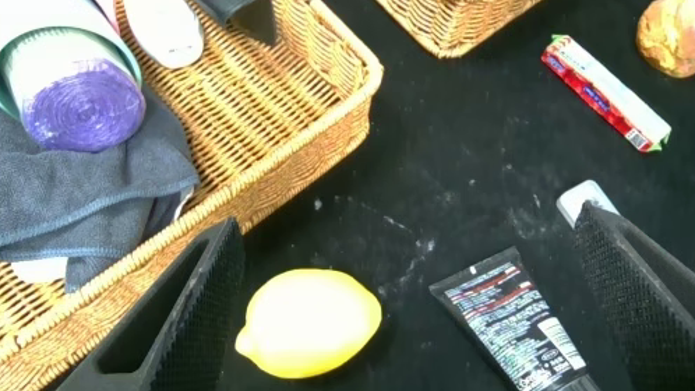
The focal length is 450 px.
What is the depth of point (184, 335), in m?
0.084
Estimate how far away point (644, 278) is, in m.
0.093
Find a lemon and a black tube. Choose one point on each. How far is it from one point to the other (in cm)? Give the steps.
Lemon: pixel (314, 312), depth ≈ 26.1 cm
Black tube: pixel (487, 293), depth ≈ 32.1 cm
Gap across the image ≈ 11.6 cm
Depth gap = 32.1 − 26.1 = 6.0 cm
Distance = √(gap across the image² + depth gap²) = √(11.6² + 6.0²) = 13.1 cm
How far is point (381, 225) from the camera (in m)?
0.344
